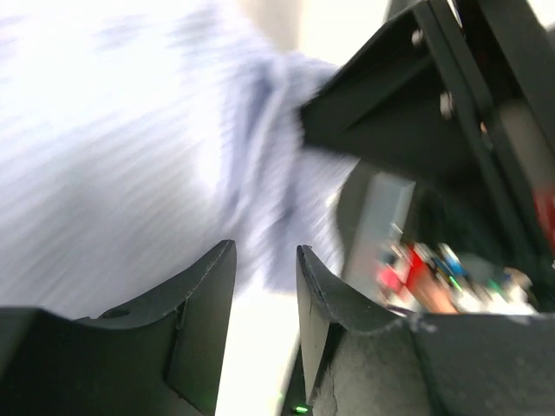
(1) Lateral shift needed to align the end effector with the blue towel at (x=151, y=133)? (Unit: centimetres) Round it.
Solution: Left by 4 centimetres
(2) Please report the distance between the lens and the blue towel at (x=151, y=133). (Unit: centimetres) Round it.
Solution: ~12 centimetres
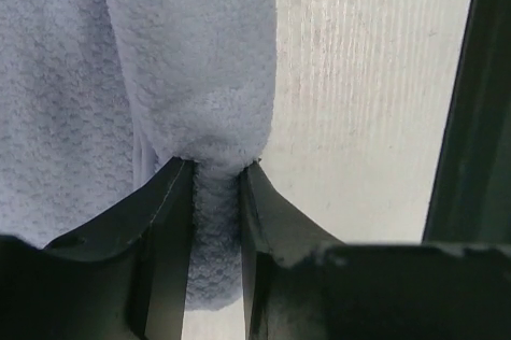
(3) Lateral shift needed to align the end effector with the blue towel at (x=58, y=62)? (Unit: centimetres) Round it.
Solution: Left by 5 centimetres
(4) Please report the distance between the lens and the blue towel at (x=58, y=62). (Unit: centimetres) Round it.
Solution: ~15 centimetres
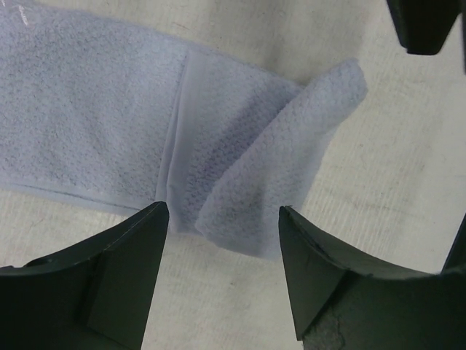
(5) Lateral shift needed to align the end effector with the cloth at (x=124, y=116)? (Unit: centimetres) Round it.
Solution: Left by 7 centimetres
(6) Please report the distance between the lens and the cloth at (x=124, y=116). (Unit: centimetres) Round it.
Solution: ~19 centimetres
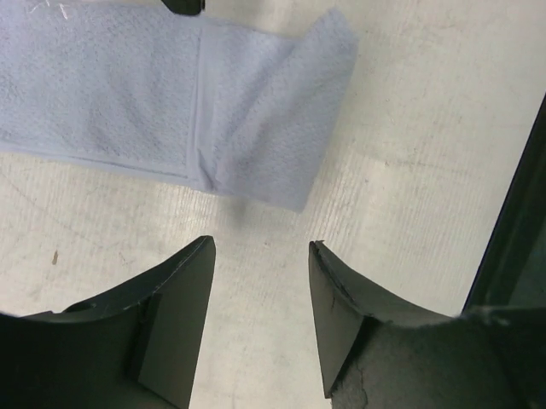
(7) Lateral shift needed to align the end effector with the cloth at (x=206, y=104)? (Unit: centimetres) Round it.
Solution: Left by 5 centimetres
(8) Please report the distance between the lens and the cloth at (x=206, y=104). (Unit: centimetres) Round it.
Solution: ~25 centimetres
